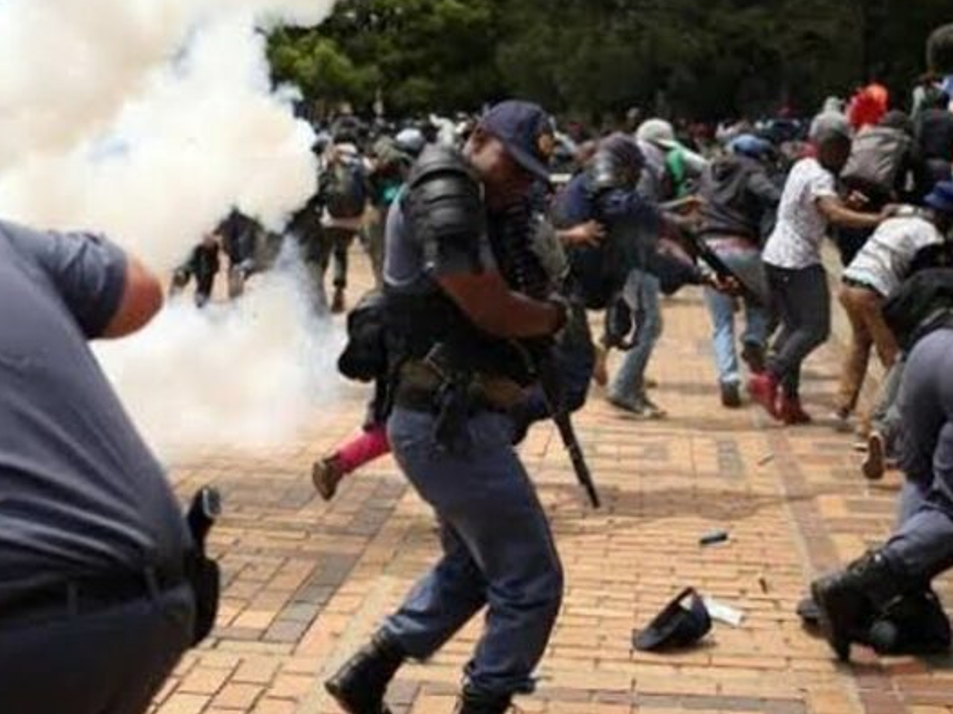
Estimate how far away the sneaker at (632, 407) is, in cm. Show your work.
Edges: (609, 405), (665, 411)
Real span parallel to the image plane ≈ 35.9 cm
Apparent span = √((665 - 609)² + (411 - 405)²) = 56 px
Focal length ≈ 1670 px
Distance = focal length · real span / apparent span = 1670 · 35.9 / 56 = 1070.6 cm
